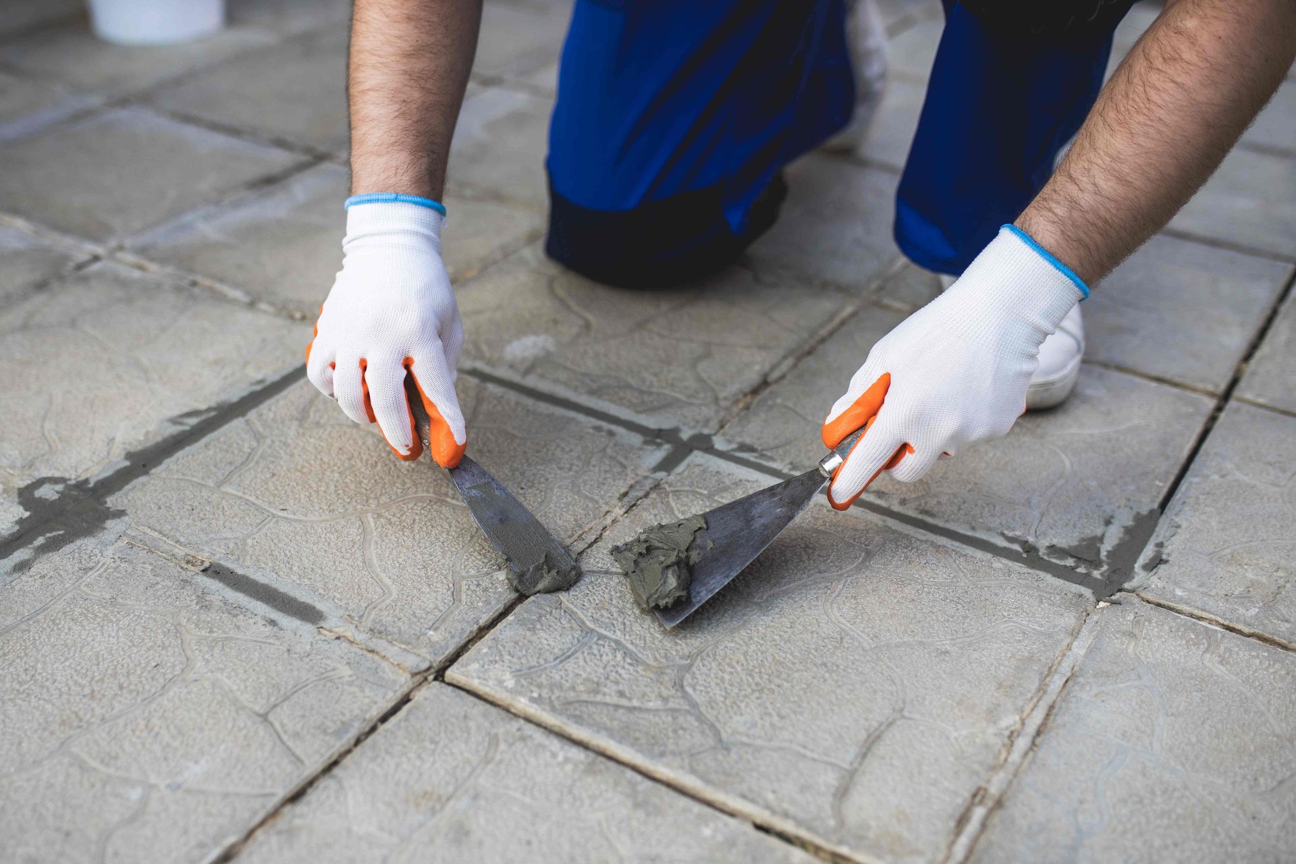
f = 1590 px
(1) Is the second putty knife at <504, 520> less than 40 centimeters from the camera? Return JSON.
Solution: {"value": false}
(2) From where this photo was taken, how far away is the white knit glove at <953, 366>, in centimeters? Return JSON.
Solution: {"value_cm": 86}
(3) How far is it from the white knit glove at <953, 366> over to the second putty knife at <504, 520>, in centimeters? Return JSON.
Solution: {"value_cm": 26}
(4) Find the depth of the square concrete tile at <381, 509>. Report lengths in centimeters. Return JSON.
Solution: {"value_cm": 92}
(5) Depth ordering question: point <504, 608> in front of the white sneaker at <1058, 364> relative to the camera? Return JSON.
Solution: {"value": true}
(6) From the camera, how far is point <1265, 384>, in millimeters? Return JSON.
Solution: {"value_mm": 1069}
